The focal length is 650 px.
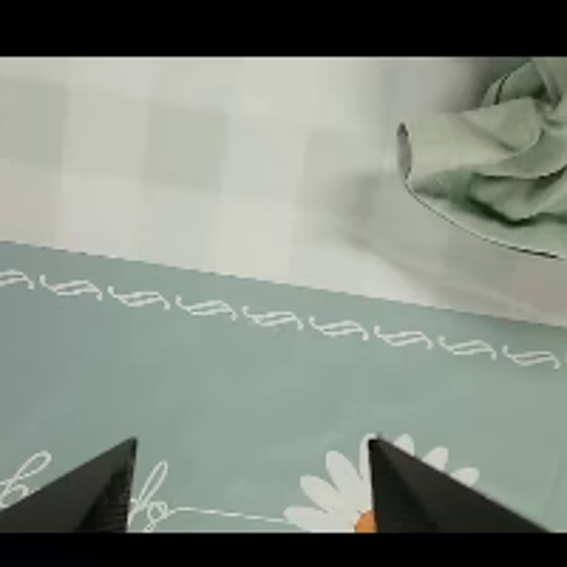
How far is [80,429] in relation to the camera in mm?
362

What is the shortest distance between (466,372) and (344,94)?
0.552ft

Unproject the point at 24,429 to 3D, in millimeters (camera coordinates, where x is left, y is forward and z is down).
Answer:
(148, 359, 83)

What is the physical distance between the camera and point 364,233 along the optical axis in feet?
1.178

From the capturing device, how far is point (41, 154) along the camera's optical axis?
33.9cm

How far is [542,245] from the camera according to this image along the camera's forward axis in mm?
347

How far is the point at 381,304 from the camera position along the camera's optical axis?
36.6 cm

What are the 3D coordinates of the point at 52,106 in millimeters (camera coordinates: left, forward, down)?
(119, 336, -91)

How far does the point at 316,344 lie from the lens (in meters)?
0.366

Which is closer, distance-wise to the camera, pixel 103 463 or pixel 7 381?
pixel 103 463

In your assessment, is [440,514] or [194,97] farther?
[194,97]

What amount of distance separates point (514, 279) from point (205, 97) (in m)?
0.195

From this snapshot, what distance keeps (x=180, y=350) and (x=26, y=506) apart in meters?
0.224

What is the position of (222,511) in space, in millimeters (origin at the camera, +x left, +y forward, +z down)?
(36, 376, 135)

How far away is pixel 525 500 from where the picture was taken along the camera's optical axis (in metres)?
0.390

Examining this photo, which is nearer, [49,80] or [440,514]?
[440,514]

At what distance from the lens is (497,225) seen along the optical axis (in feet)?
1.136

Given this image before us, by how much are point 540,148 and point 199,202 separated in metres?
0.177

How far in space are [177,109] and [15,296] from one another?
13.3 cm

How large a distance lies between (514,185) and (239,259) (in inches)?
5.86

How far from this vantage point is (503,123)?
0.342 metres
